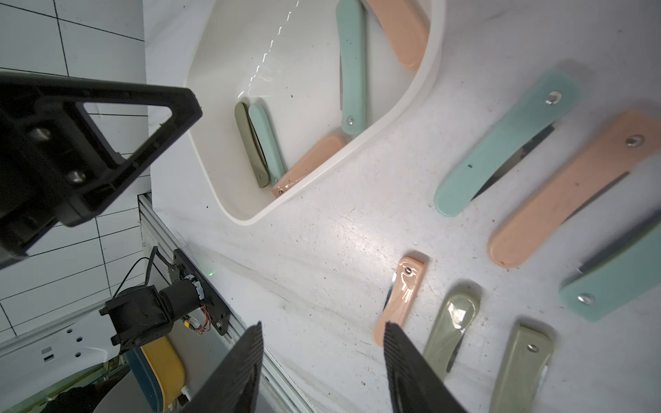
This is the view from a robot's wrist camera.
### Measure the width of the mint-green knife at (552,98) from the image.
About 2.5cm across.

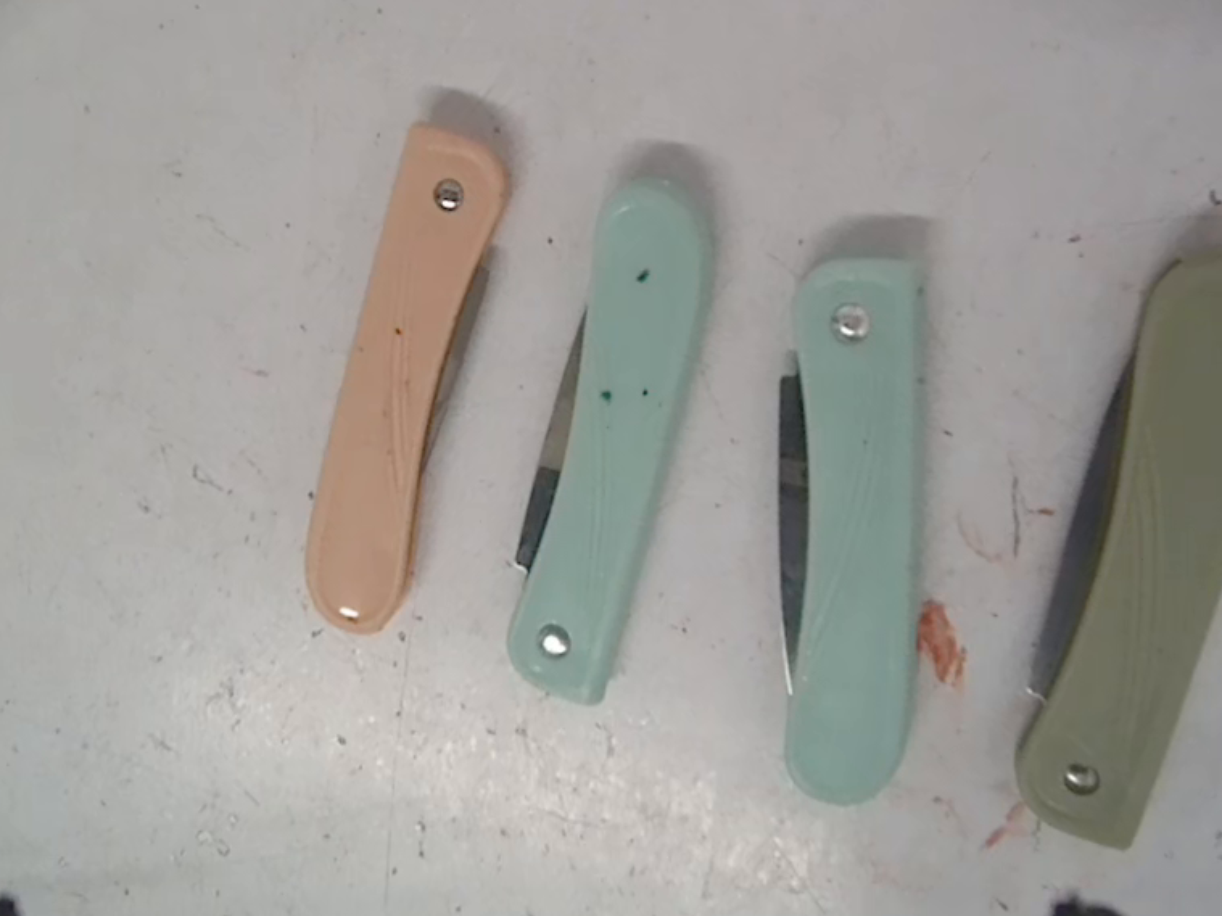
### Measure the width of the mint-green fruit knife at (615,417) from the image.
About 2.4cm across.

